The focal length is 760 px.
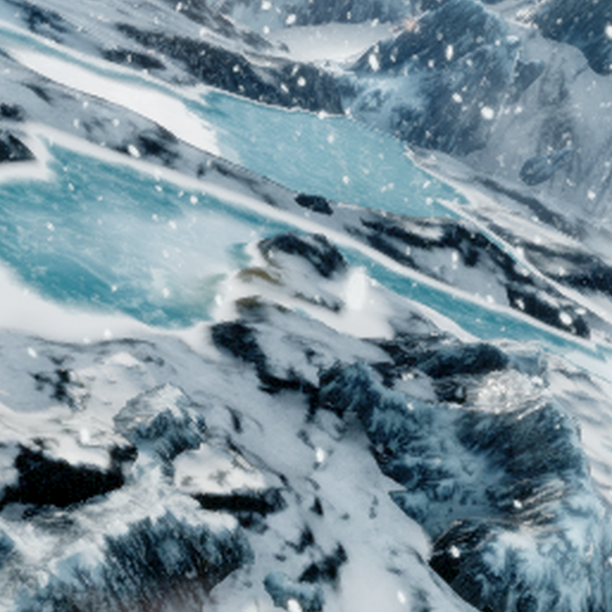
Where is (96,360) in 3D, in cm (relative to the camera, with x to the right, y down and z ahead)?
(-182, 49, 640)

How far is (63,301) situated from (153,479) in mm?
3405

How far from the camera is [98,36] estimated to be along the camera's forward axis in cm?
2158

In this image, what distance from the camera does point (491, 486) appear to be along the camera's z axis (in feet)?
23.5

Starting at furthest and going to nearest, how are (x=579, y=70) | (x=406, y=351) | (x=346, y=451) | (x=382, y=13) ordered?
1. (x=382, y=13)
2. (x=579, y=70)
3. (x=406, y=351)
4. (x=346, y=451)

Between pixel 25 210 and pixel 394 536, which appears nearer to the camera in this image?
pixel 394 536

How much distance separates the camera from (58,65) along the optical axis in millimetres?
18344

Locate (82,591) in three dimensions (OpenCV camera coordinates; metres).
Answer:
(-1.15, 1.47, 3.63)

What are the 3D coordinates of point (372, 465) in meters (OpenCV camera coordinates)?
(0.60, 1.52, 7.11)

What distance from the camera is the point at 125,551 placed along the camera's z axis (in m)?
4.14

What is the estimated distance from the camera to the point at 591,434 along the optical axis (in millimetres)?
11369

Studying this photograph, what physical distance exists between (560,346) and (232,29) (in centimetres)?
2706

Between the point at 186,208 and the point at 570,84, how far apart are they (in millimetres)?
31323

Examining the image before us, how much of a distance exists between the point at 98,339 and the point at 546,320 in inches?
438

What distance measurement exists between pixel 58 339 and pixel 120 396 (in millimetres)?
1064

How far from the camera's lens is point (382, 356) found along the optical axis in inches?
363

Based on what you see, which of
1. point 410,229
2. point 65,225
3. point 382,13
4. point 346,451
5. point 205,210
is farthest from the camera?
point 382,13

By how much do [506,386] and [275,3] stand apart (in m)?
42.0

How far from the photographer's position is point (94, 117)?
13.5 metres

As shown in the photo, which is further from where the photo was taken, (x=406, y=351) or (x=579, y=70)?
(x=579, y=70)

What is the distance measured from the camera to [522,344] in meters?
9.70

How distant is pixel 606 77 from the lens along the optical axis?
1607 inches

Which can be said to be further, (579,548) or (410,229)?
(410,229)
